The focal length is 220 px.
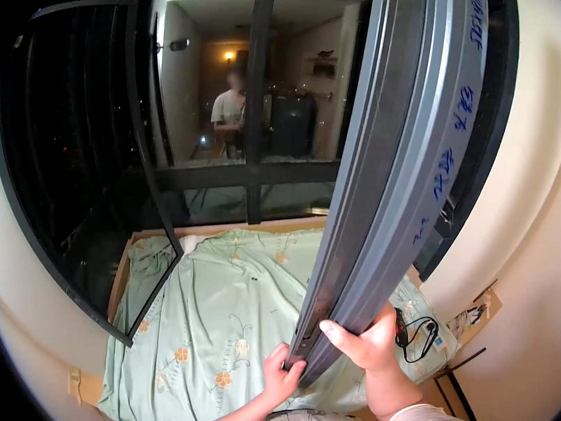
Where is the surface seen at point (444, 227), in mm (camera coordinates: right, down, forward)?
(697, 81, 730)

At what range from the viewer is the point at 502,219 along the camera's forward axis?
0.442 m

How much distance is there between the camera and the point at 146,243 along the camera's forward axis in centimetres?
100.0

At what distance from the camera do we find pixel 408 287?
873 mm

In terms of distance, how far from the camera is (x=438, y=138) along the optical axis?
0.302 feet

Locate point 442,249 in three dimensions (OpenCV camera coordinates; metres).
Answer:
(0.698, 0.178, 0.737)

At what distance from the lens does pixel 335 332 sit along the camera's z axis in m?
0.194

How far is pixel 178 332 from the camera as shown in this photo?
27.02 inches

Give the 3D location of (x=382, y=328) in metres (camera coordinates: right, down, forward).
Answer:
(0.110, 0.134, 0.196)

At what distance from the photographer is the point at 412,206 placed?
11.7 centimetres

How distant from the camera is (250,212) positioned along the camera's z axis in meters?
1.113

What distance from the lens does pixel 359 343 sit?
186 mm

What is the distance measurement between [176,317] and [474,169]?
4.272 ft
